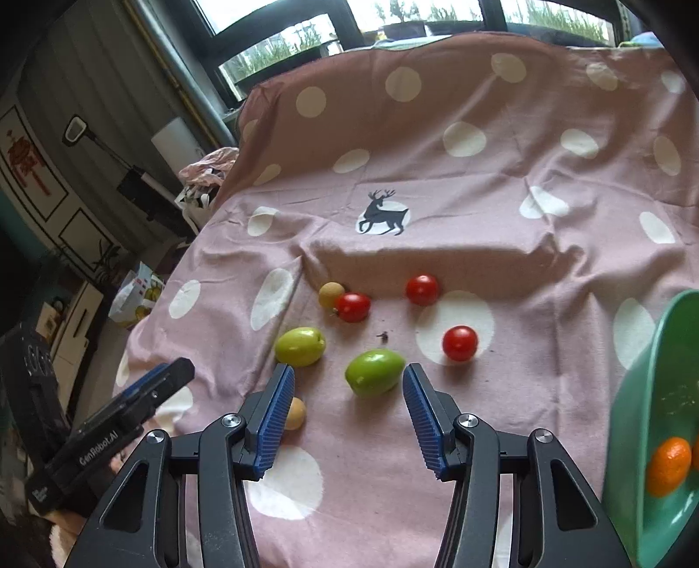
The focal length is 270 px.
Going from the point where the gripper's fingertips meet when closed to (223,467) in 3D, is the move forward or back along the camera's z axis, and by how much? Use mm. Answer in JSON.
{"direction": "back", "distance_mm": 73}

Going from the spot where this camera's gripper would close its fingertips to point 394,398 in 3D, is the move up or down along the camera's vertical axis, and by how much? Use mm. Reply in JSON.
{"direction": "down", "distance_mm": 40}

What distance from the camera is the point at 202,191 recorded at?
57.9cm

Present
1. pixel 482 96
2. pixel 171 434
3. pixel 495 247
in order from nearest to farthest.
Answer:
pixel 495 247 → pixel 171 434 → pixel 482 96

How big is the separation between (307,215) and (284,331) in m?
0.168

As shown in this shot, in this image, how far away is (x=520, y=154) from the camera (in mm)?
281

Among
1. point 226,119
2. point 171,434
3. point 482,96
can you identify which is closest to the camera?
point 171,434

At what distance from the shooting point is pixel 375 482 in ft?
0.530

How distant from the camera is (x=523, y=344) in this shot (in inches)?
7.08

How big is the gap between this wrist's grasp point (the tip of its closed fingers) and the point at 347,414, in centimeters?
9.0

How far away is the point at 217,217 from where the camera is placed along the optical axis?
0.475 metres

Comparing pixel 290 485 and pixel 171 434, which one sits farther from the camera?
pixel 171 434

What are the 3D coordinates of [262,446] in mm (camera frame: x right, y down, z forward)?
(-26, 45, 71)

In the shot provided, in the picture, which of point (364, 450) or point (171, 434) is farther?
point (171, 434)

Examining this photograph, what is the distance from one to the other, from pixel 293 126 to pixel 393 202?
0.321 metres

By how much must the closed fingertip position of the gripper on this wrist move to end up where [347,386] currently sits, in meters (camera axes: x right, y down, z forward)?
(-0.002, 0.036, 0.087)

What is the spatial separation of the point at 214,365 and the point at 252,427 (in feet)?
0.777

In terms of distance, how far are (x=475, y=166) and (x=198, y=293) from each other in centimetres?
43.8

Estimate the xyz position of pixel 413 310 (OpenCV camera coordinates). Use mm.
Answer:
(59, 10, 237)

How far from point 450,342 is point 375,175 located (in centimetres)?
29.1

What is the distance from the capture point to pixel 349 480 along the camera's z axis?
0.551 feet

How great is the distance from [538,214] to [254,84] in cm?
133.9

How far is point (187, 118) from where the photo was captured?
786mm

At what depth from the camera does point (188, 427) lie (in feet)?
0.713

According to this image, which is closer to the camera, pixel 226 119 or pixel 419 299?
pixel 419 299

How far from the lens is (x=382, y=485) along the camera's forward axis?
15.8cm

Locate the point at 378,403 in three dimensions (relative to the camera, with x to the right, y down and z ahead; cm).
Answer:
(2.4, 8.1, 19.9)
